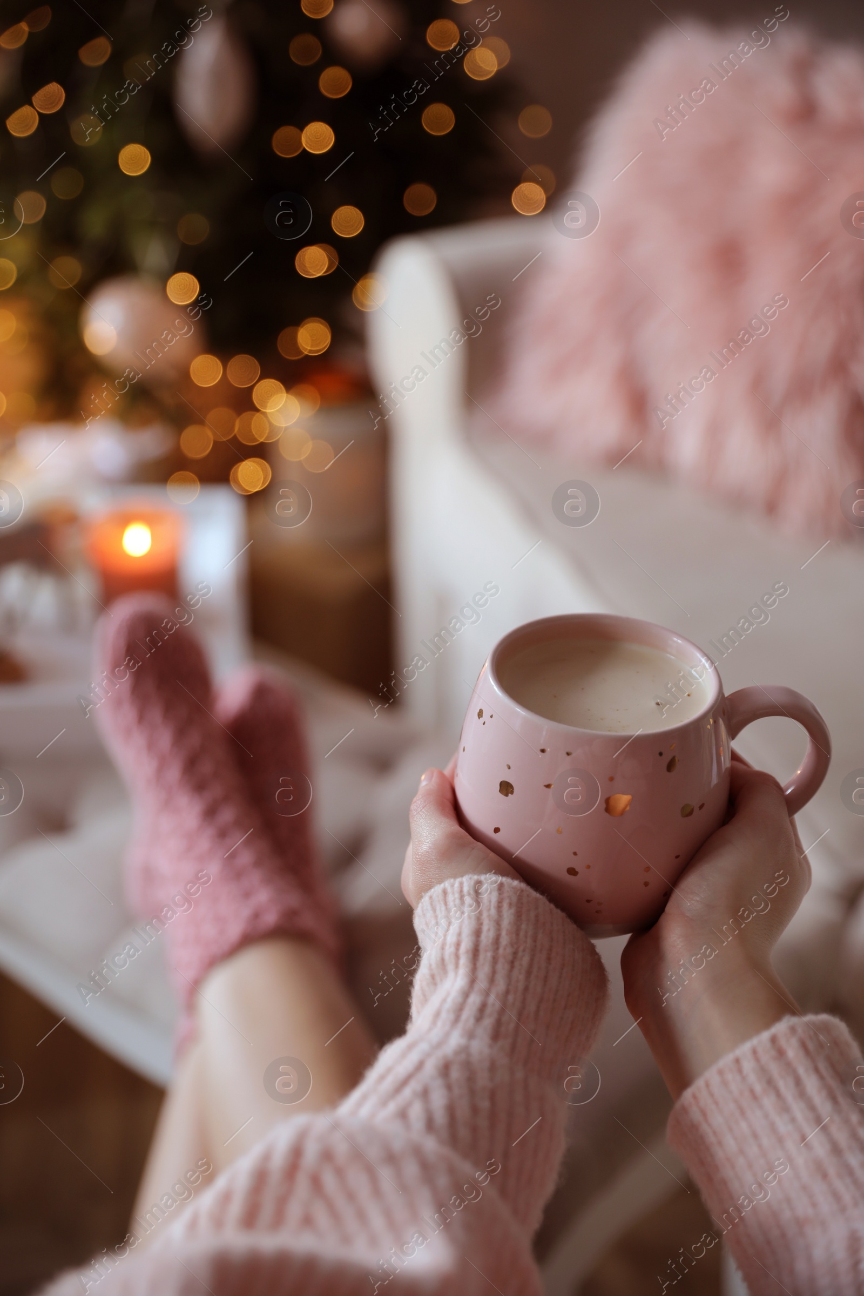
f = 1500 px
To fit around the lit candle, the fingers should spread 68 mm.
Looking through the camera, the pink ceramic mug is about 562 mm away.
For the white ornament @ (215,88), the width is 70 mm.
Taking its longest dimension, the white ornament @ (215,88) measures about 121 mm.
In terms of distance to the camera, between the pink knit sock @ (193,804) and the lit candle the larger belongs to the lit candle.
In camera coordinates, the white ornament @ (215,88) has a depth of 1289 mm.
In reality, the pink ceramic mug is 122 mm wide.
